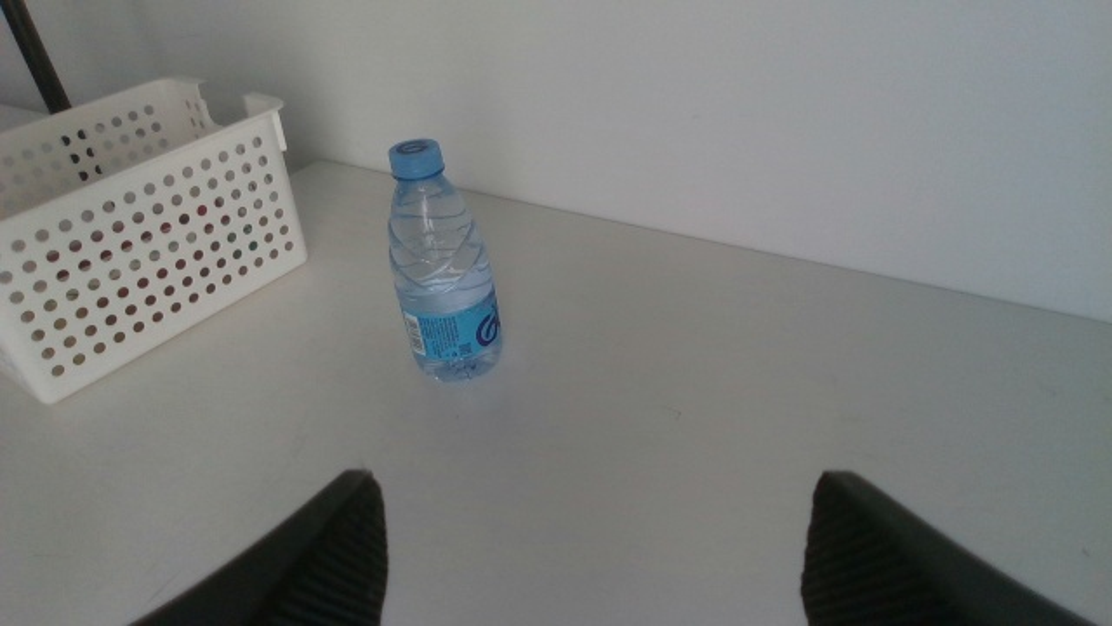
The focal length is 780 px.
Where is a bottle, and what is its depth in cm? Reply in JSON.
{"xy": [438, 249], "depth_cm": 49.6}
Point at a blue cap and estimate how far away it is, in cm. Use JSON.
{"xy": [414, 155], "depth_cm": 47.3}
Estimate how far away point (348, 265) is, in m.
0.708
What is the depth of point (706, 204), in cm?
66.4
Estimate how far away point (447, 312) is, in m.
0.510
